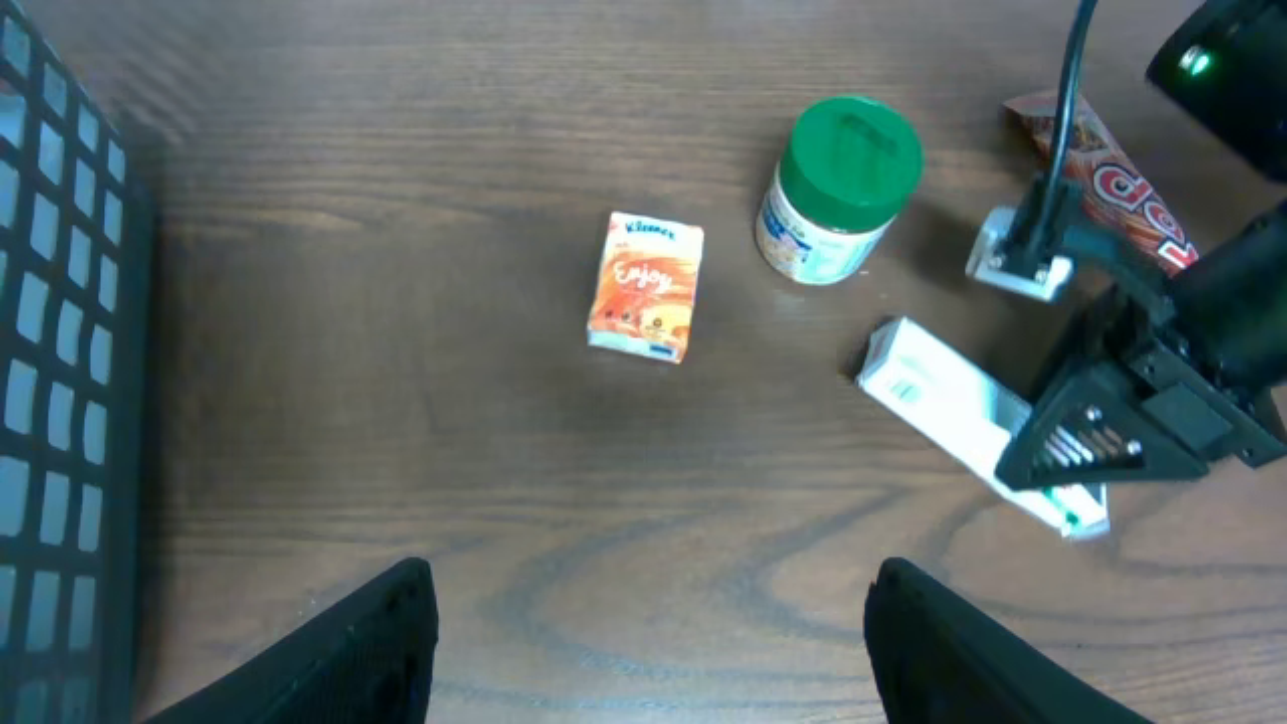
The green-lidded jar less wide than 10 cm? yes
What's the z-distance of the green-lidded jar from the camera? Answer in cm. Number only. 31.2
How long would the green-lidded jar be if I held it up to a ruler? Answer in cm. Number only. 9.7
